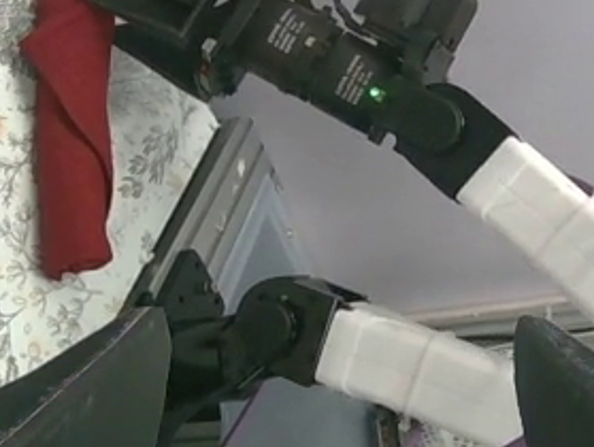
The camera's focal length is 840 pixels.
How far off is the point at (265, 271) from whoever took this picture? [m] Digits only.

0.82

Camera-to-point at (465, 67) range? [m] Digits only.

0.73

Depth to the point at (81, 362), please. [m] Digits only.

0.11

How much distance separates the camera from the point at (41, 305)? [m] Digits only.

0.52

